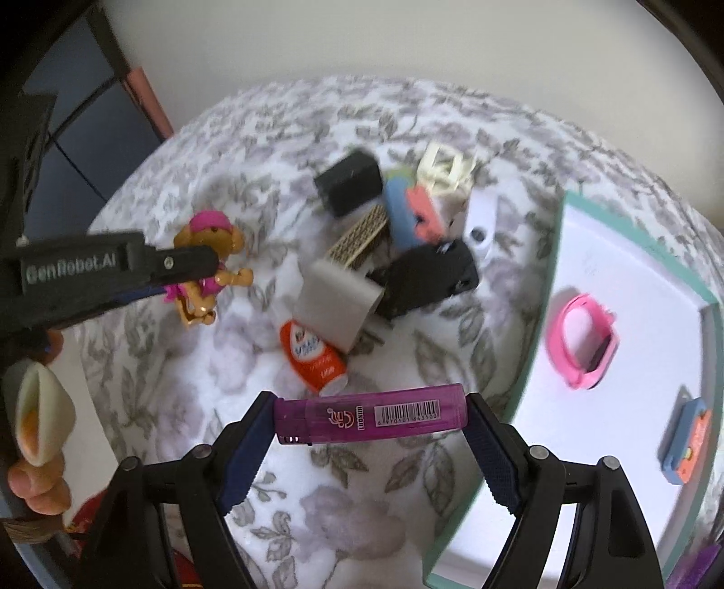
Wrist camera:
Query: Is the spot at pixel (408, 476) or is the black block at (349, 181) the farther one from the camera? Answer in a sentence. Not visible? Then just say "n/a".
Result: The black block at (349, 181) is further away.
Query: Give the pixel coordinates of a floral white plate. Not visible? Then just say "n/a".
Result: n/a
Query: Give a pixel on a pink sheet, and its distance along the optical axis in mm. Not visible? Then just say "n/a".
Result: n/a
